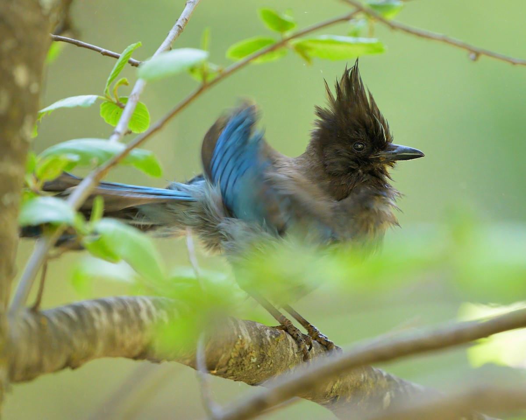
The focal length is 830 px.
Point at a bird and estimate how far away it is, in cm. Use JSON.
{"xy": [275, 188], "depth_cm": 56.1}
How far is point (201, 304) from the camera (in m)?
0.33
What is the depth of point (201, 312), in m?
0.32
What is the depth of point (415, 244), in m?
0.29
